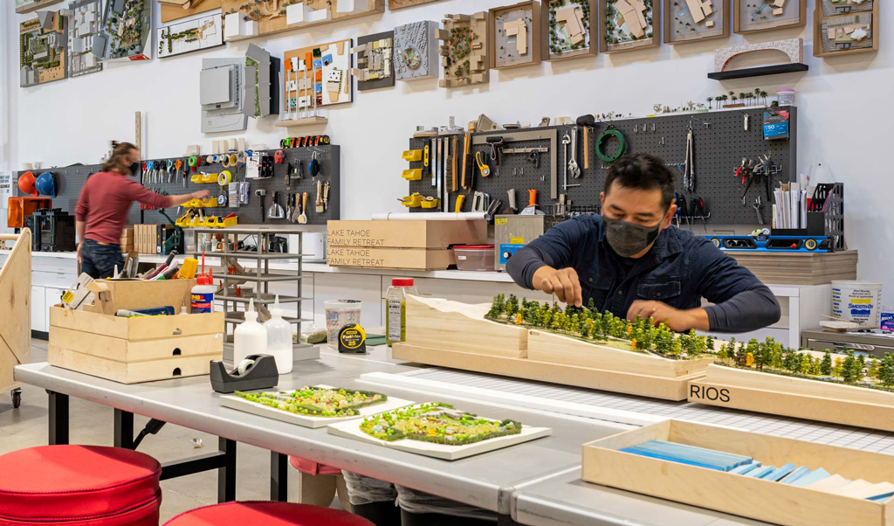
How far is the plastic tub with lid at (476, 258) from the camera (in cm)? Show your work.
Opposite edges: (454, 257), (494, 256)
Actual size ≈ 22.7 cm
Apparent size = √((494 - 454)² + (257 - 256)²) = 40 px
Focal length ≈ 800 px
Distance = focal length × actual size / apparent size = 800 × 22.7 / 40 = 454.0 cm
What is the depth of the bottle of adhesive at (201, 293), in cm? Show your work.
Opposite edges: (211, 267), (209, 313)
Actual size ≈ 11.3 cm
Apparent size = √((211 - 209)² + (313 - 267)²) = 46 px
Distance = focal length × actual size / apparent size = 800 × 11.3 / 46 = 196.5 cm
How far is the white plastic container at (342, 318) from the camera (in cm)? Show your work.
Opposite edges: (336, 299), (336, 349)
Actual size ≈ 14.5 cm
Apparent size = 349 - 299 = 50 px
Distance = focal length × actual size / apparent size = 800 × 14.5 / 50 = 232.0 cm
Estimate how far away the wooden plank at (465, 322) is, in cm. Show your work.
Opposite edges: (405, 319), (527, 334)
Actual size ≈ 29.8 cm
Apparent size = √((527 - 405)² + (334 - 319)²) = 123 px
Distance = focal length × actual size / apparent size = 800 × 29.8 / 123 = 193.8 cm
